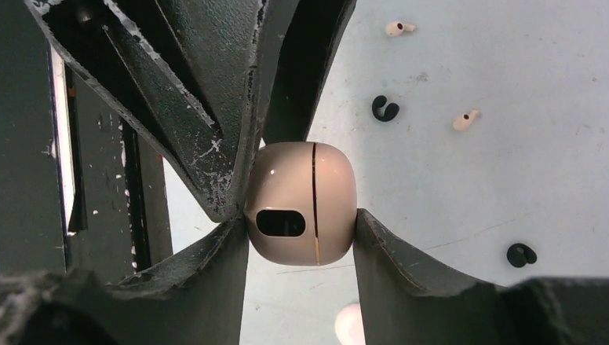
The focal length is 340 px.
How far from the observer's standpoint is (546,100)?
353mm

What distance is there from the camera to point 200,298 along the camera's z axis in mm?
74

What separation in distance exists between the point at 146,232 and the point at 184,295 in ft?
0.93

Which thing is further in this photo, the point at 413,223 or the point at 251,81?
the point at 413,223

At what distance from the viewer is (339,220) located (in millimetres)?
127

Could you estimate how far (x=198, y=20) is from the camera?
0.281ft

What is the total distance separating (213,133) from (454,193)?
29.6 cm

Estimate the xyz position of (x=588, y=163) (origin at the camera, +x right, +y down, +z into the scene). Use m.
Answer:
(0.296, -0.009, 0.350)

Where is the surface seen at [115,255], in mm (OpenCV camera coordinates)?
(-174, 76, 307)

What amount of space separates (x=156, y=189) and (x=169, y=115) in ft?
0.80

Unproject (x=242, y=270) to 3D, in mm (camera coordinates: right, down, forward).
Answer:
(-23, 36, 123)

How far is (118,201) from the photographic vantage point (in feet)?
1.02

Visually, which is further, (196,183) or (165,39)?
(196,183)

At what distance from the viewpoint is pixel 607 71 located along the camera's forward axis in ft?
1.19

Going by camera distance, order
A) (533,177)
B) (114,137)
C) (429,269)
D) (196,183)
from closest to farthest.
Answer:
(429,269), (196,183), (114,137), (533,177)

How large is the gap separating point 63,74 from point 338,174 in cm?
32.5

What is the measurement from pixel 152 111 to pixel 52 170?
277 mm

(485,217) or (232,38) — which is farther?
(485,217)

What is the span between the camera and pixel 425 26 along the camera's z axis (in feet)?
1.16

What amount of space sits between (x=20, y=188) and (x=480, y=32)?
0.48 meters

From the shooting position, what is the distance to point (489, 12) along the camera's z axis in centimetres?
35.8

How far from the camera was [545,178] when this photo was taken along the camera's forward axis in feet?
1.13

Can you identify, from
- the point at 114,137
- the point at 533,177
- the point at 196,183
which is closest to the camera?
the point at 196,183
